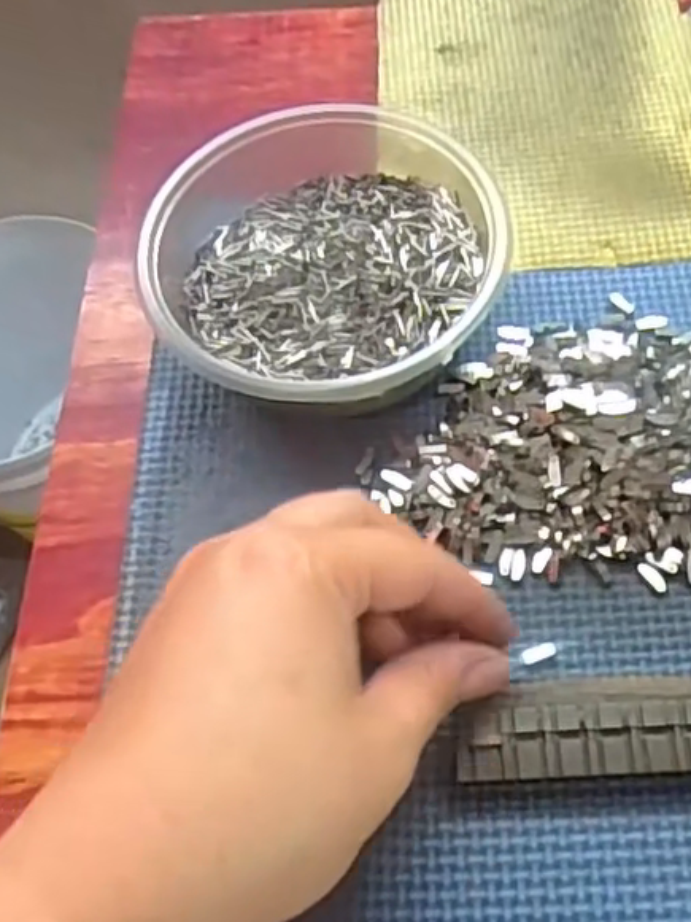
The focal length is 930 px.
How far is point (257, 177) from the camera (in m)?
0.286
